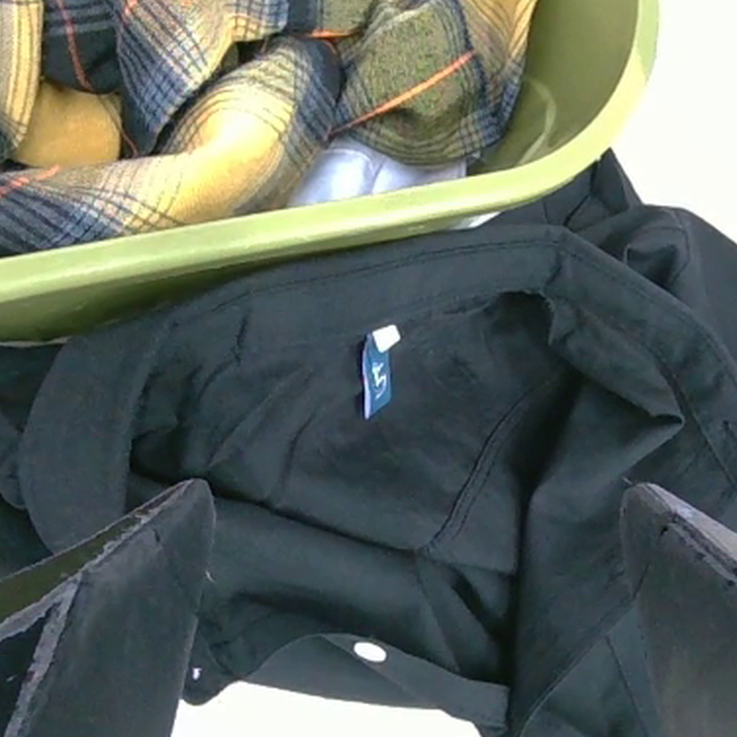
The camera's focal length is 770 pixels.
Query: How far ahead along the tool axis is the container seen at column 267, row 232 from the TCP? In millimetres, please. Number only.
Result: 72
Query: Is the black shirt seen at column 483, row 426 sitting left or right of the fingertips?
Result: right
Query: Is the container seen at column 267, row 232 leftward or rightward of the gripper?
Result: left
